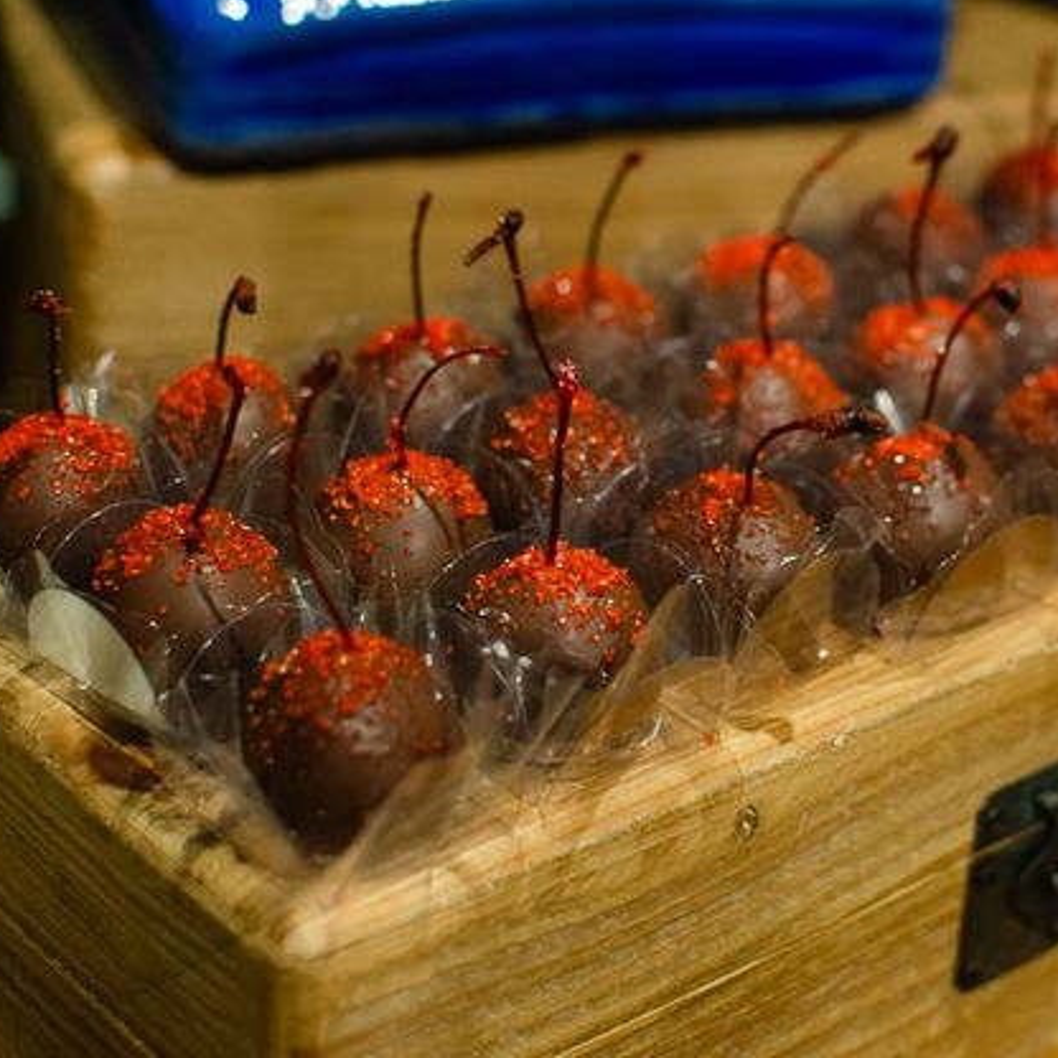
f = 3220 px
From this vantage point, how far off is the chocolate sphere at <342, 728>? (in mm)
407 mm
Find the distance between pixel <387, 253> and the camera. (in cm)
60.6 cm
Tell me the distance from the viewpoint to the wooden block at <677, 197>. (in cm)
63.3 cm
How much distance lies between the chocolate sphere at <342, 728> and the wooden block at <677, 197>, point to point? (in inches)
9.6 in
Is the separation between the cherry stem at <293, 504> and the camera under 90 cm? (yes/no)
Yes
